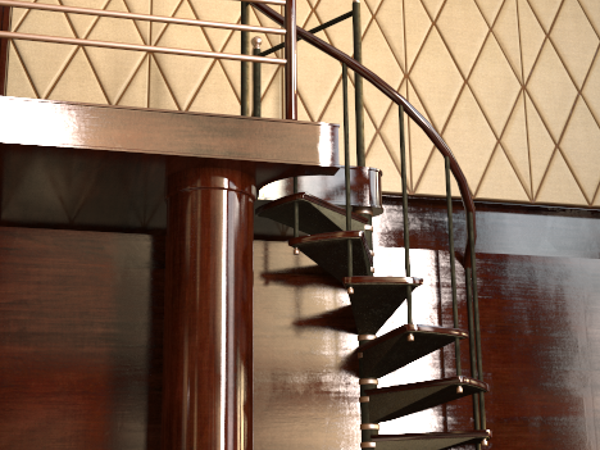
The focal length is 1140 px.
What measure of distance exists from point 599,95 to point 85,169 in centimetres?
279

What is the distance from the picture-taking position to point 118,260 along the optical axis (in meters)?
4.20

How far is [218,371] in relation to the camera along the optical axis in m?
3.78

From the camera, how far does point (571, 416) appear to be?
4458 mm

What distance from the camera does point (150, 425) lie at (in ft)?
13.3

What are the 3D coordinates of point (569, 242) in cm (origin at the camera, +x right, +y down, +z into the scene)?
(130, 9, 542)

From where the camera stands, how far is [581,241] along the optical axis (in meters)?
5.44

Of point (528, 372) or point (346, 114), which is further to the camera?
point (528, 372)

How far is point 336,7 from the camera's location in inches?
211

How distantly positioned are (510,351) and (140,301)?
146 centimetres

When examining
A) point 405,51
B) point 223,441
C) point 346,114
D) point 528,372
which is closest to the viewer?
point 223,441

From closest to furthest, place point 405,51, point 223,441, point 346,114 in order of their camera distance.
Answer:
point 223,441 → point 346,114 → point 405,51

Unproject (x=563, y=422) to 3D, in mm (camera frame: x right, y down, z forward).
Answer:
(1032, 772, 4442)

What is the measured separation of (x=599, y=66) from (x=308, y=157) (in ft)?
7.55

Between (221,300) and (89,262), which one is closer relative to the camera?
(221,300)

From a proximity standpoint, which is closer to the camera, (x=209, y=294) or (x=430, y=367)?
(x=209, y=294)

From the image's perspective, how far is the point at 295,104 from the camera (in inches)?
159

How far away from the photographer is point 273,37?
206 inches

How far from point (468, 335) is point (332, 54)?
1217 millimetres

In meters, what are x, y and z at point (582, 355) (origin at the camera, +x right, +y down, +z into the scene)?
(1.14, 0.52, 4.55)

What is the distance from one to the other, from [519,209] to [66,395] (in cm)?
242

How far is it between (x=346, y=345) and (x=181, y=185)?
2.97 ft

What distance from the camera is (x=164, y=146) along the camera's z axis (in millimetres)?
3845
